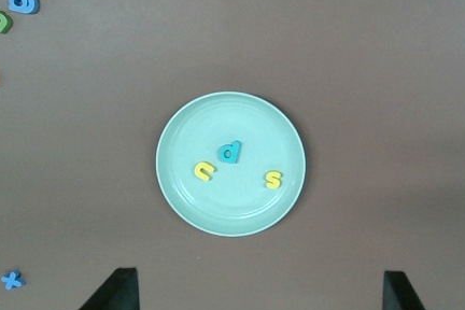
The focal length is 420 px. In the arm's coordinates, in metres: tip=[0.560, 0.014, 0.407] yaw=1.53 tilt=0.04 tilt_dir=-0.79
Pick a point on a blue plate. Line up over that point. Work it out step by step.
Blue plate: at (230, 131)
Spot straight below the gripper: (288, 131)
Error right in the image ≈ -0.079 m
Error up in the image ≈ -0.002 m
Image right, in the arm's axes = (cos(yaw), sin(yaw)) = (cos(1.53), sin(1.53)) = (0.041, 0.999)
Image up, in the arm's axes = (-sin(yaw), cos(yaw)) = (-0.999, 0.041)
Move = error right * image right + error up * image up = -0.079 * (0.041, 0.999) + (-0.002) * (-0.999, 0.041) = (-0.001, -0.079) m
Goal = tip + move = (0.560, 0.014) + (-0.001, -0.079) = (0.559, -0.065) m
Distance to move = sqrt((-0.001)^2 + (-0.079)^2) = 0.079 m
Lined up already (within 0.02 m)? 0.079 >= 0.02, so no
